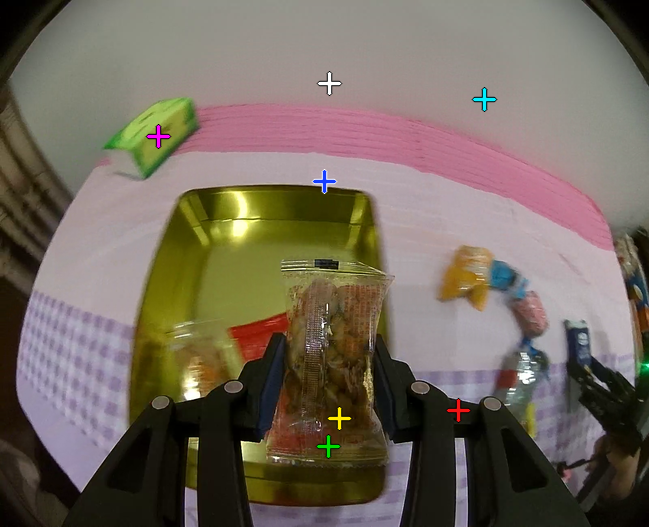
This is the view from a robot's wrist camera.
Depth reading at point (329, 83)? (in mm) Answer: The camera is separated from point (329, 83) by 328 mm.
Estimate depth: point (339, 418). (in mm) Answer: Point (339, 418) lies at roughly 93 mm from the camera.
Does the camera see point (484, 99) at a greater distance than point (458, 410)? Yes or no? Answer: Yes
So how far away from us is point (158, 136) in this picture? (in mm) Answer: The estimated depth of point (158, 136) from the camera is 257 mm.
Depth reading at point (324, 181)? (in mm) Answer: Seen from the camera, point (324, 181) lies at a depth of 272 mm.
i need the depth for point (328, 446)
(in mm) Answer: Relative to the camera, point (328, 446) sits at a depth of 88 mm.
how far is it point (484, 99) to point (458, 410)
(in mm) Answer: Measured point to point, point (484, 99) and point (458, 410) are 488 mm apart.
